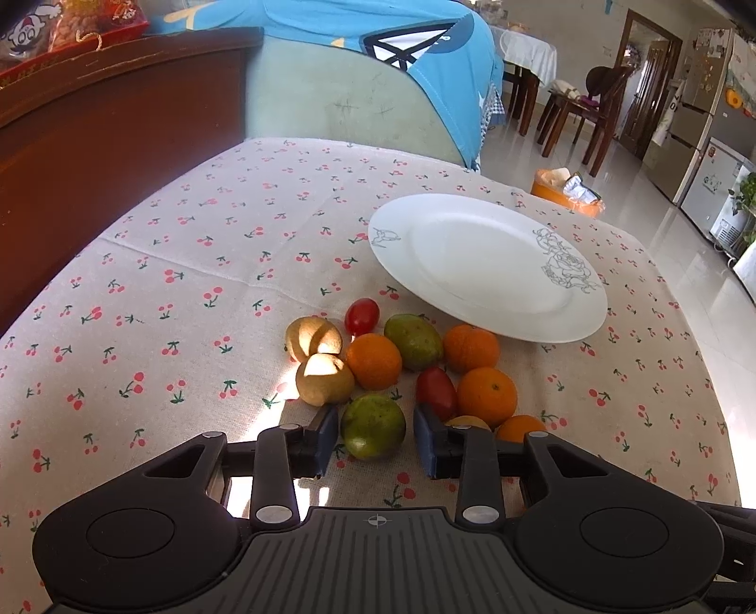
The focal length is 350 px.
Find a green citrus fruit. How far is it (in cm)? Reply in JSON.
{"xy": [373, 425], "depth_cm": 14.5}
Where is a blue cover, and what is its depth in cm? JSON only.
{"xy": [380, 25], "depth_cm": 30.5}
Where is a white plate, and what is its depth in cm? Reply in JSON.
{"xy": [487, 265], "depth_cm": 27.7}
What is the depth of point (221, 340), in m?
0.195
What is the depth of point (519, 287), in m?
0.262
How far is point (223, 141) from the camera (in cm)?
39.4
